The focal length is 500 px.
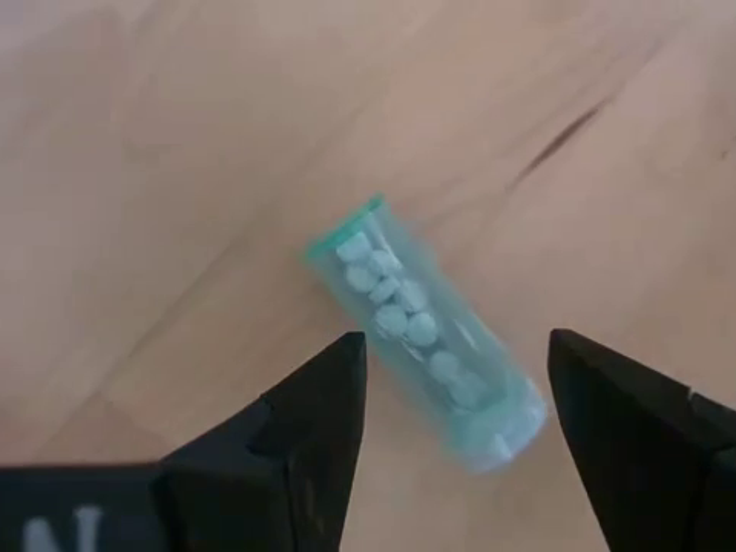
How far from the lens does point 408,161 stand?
11.9cm

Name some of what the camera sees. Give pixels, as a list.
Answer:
- teal medicine bottle (423, 331)

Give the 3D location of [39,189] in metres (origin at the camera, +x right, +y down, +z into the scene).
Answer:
(-0.067, -0.018, 0.108)

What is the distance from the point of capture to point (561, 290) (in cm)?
12.8

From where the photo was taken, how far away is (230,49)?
0.111 m

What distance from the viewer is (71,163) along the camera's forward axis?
0.355 feet

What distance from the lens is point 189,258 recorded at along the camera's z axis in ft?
0.370

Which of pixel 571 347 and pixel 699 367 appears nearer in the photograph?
pixel 571 347

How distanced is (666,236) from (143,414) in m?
0.138

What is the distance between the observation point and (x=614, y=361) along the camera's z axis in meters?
0.090

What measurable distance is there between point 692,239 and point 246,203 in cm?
11.9

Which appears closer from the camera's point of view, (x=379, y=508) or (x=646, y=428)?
(x=646, y=428)

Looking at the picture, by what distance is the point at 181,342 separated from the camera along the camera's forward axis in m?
0.113

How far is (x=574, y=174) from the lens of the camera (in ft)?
0.414

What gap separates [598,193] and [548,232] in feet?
0.058

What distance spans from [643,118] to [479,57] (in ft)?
0.159

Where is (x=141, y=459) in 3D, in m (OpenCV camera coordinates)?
(-0.051, 0.041, 0.116)

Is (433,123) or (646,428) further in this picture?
(433,123)
